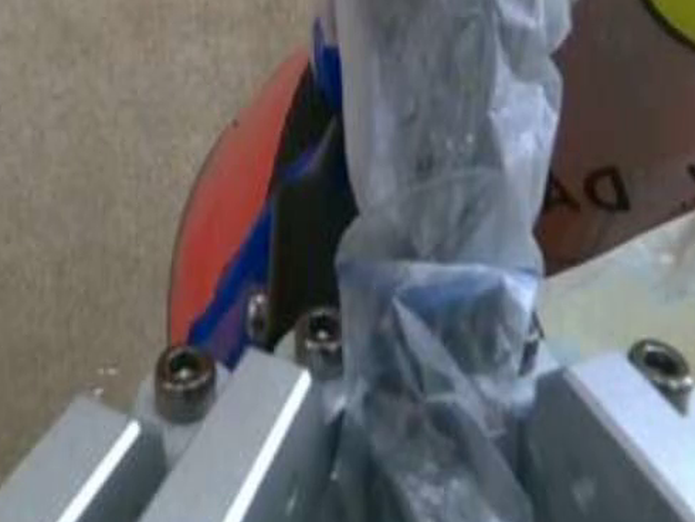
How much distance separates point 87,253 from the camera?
462 millimetres

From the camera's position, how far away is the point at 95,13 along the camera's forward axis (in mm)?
510

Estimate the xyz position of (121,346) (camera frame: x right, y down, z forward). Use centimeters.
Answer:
(-15.0, 4.2, 45.8)

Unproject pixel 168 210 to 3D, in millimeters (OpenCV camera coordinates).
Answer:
(-130, -28, 495)

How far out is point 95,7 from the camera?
20.10 inches

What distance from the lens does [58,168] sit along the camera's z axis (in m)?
0.467

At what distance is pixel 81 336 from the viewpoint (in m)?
0.448

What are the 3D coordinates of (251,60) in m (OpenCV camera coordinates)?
(-0.080, -0.125, 0.562)

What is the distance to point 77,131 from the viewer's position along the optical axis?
0.480 meters

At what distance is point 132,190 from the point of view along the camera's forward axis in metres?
0.488

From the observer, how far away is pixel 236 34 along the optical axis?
0.562 m

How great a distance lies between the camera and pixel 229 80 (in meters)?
0.548
